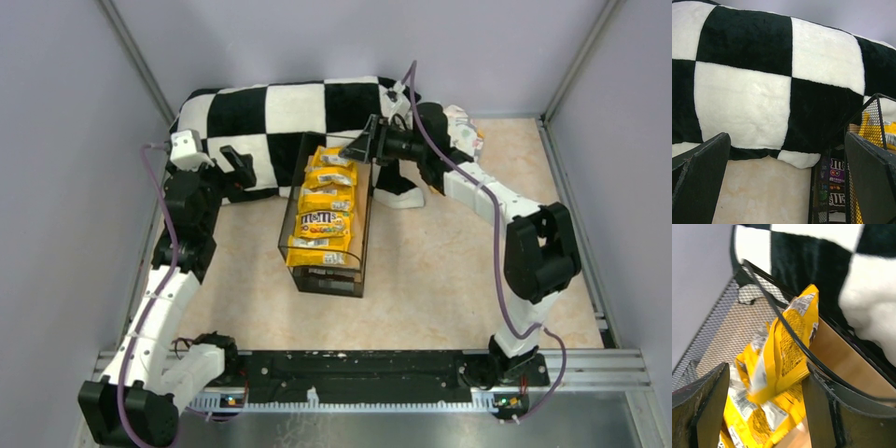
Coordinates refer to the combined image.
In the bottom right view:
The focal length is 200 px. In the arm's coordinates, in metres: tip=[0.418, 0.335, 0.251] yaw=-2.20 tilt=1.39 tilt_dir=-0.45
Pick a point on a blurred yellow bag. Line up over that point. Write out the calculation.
Blurred yellow bag: pixel (792, 340)
Where the gripper would land: (802, 377)
Offset right in the picture ≈ 0.015 m (measured parallel to the ground, though from here the point appears left of the landing spot)
Offset up in the picture ≈ 0.020 m
Picture right, in the arm's axes = (cos(yaw), sin(yaw)) = (cos(-2.20), sin(-2.20)) = (-0.589, -0.808)
Picture up, in the arm's axes = (-sin(yaw), cos(yaw)) = (0.808, -0.589)
Move = offset right * picture right + offset up * picture up = 0.015 * (-0.589, -0.808) + 0.020 * (0.808, -0.589) = (0.007, -0.024) m
Target = tip + move = (0.418, 0.335) + (0.007, -0.024) = (0.425, 0.311) m
Distance to move = sqrt(0.007^2 + (-0.024)^2) = 0.025 m
Lined up before the move (within 0.02 m)? 0.025 >= 0.02, so no
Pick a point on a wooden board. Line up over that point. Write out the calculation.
Wooden board: pixel (841, 359)
Where the gripper would land: (802, 377)
Offset right in the picture ≈ 0.027 m
Offset up in the picture ≈ 0.017 m
Picture right, in the arm's axes = (cos(yaw), sin(yaw)) = (cos(-2.20), sin(-2.20)) = (-0.589, -0.808)
Picture up, in the arm's axes = (-sin(yaw), cos(yaw)) = (0.808, -0.589)
Move = offset right * picture right + offset up * picture up = 0.027 * (-0.589, -0.808) + 0.017 * (0.808, -0.589) = (-0.002, -0.032) m
Target = tip + move = (0.418, 0.335) + (-0.002, -0.032) = (0.416, 0.303) m
Distance to move = sqrt((-0.002)^2 + (-0.032)^2) = 0.032 m
Lined up before the move (within 0.02 m)? 0.032 >= 0.02, so no
